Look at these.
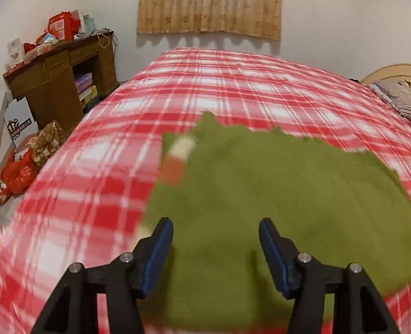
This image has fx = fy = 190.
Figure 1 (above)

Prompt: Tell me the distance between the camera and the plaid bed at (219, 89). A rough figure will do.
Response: 430 mm

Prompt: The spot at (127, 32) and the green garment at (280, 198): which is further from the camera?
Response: The spot at (127, 32)

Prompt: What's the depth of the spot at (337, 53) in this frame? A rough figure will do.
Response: 1426 mm

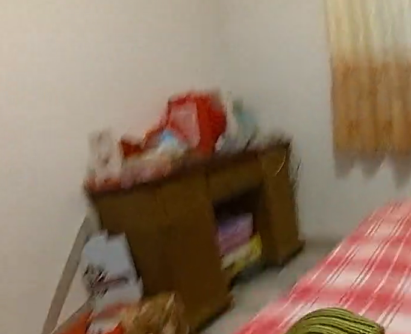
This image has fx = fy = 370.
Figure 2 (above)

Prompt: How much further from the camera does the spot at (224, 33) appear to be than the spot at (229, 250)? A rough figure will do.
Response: 624 mm

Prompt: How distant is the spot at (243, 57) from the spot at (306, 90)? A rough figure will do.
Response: 521 mm

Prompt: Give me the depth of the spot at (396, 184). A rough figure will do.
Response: 1874 mm

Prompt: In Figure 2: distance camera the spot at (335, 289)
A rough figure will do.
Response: 647 mm

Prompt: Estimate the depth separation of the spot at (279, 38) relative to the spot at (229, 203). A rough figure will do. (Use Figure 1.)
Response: 1289 mm

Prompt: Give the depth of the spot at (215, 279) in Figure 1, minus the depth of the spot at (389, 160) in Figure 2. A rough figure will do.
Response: -1767 mm

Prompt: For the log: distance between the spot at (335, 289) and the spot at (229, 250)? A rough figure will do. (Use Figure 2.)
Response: 1275 mm

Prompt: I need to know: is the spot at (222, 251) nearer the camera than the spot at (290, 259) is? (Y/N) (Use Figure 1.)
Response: N

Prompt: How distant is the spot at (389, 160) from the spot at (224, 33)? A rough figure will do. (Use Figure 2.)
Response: 1419 mm

